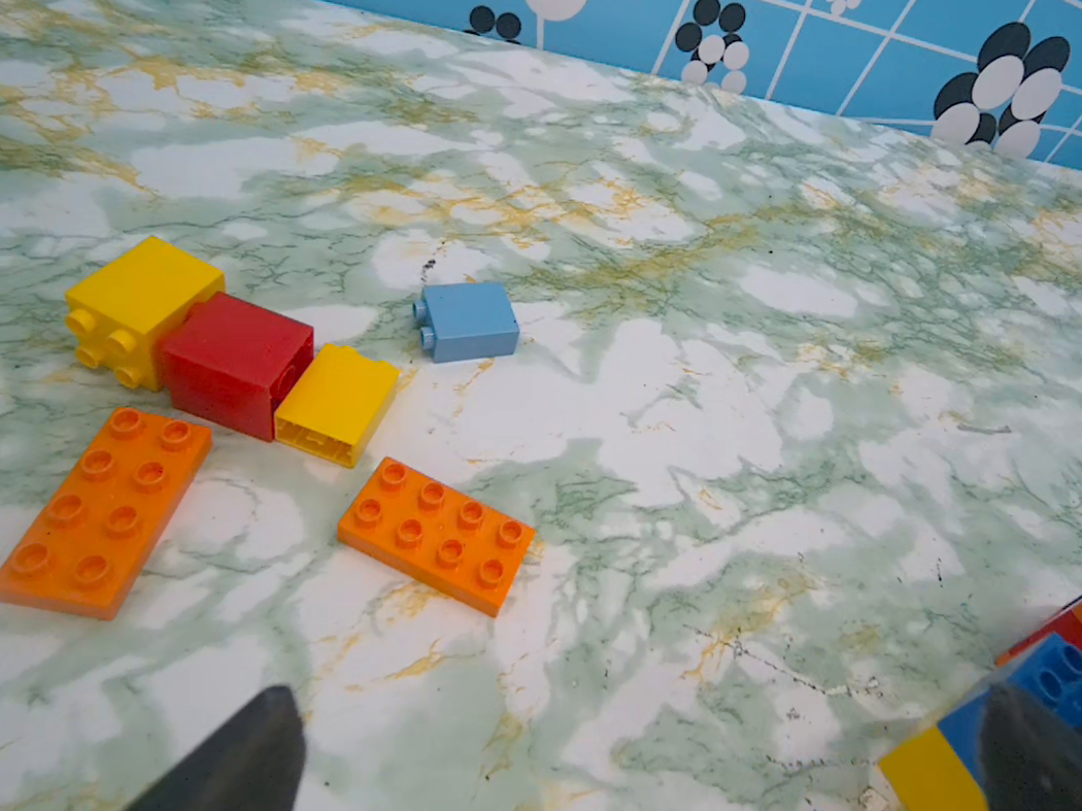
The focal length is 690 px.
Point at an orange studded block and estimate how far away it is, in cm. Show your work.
Position in the image: (74, 562)
Edges: (59, 488), (155, 543)
Size in the image = sqrt((155 - 59)^2 + (543 - 488)^2) = 111 px
True size: about 3.4 cm
Distance = focal length * true size / size in the image = 690 * 3.4 / 111 = 21.1 cm
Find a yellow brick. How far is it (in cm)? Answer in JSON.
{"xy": [130, 304], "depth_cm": 25.2}
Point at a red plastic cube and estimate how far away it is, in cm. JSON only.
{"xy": [239, 351], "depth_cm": 25.4}
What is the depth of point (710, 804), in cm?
23.2
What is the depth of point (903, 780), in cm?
25.1
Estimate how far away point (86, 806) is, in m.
0.18
